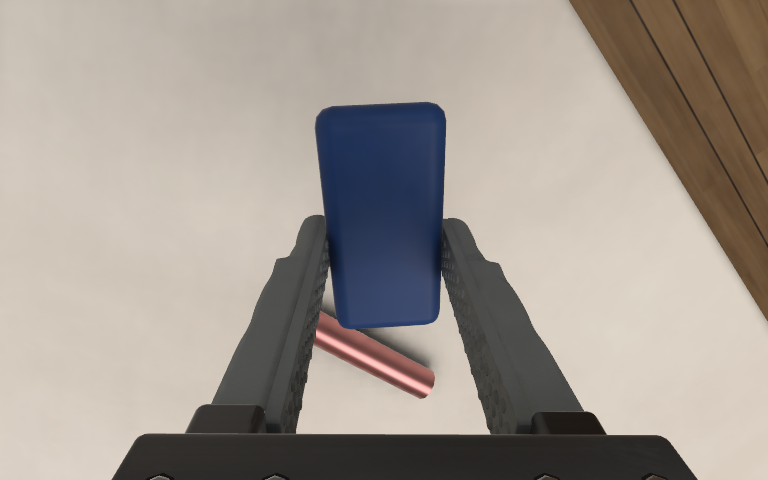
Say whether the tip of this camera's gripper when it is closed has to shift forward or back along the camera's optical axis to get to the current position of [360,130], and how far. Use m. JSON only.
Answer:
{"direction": "back", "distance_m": 0.041}

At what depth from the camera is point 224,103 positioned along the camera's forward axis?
0.254m

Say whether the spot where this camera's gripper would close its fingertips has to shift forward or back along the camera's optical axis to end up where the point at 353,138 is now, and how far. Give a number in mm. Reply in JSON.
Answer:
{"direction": "back", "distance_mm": 40}

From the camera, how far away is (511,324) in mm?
102

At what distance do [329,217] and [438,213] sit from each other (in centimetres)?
3.9

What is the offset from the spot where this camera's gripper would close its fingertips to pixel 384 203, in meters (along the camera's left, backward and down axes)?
(0.000, 0.030, -0.011)

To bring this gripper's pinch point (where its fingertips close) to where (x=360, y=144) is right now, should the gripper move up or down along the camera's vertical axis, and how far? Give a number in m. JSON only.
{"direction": "up", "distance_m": 0.029}

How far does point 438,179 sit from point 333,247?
0.149ft

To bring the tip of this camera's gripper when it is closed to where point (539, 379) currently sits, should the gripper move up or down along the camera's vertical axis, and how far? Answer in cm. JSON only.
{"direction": "down", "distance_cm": 3.2}

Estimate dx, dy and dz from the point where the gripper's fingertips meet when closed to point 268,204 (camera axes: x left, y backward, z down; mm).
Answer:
(83, -115, -23)

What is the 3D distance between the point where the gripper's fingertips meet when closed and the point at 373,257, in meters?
0.023

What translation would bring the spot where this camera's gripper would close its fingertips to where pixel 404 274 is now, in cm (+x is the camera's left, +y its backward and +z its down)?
(-0.7, 1.6, 1.5)

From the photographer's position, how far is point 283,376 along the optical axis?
0.084 meters

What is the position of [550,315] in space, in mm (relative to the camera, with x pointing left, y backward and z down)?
(-139, -332, 63)

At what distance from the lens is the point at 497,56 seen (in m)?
0.246

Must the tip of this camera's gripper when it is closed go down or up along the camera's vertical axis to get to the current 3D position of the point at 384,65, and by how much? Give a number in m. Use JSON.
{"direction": "up", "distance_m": 0.106}

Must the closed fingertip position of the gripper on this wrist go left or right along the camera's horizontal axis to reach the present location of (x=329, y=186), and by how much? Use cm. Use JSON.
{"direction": "left", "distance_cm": 1.9}

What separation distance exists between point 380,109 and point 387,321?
0.082m

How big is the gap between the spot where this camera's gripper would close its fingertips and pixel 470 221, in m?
0.141

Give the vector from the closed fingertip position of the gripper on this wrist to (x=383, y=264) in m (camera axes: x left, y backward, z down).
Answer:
(0.001, 0.019, 0.011)
